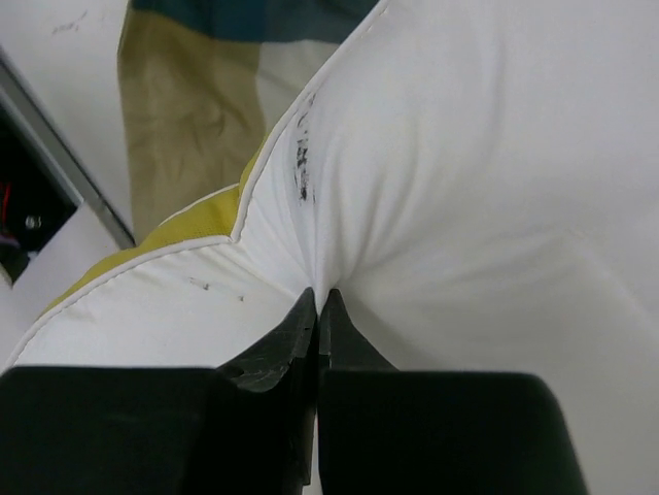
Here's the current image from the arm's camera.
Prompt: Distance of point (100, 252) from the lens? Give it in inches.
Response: 14.4

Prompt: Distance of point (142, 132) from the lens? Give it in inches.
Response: 13.3

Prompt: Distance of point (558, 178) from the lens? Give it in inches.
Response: 7.3

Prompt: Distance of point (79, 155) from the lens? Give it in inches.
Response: 14.2

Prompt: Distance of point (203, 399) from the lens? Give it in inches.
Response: 1.3

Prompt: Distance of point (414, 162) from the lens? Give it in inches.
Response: 6.6

